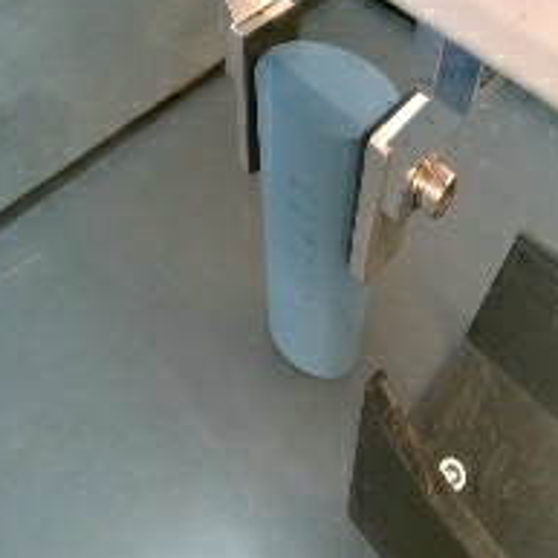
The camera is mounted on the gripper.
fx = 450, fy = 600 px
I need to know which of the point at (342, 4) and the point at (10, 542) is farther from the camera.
Looking at the point at (342, 4) and the point at (10, 542), the one further back is the point at (342, 4).
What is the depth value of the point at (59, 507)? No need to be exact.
The depth at the point at (59, 507) is 0.18 m.
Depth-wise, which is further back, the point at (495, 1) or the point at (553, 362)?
Between the point at (495, 1) and the point at (553, 362), the greater distance from the camera belongs to the point at (553, 362).
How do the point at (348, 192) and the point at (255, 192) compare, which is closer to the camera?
Between the point at (348, 192) and the point at (255, 192), the one more in the foreground is the point at (348, 192).
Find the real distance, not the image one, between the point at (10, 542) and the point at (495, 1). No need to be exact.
Going straight from the point at (10, 542) to the point at (495, 1) covers 0.20 m.
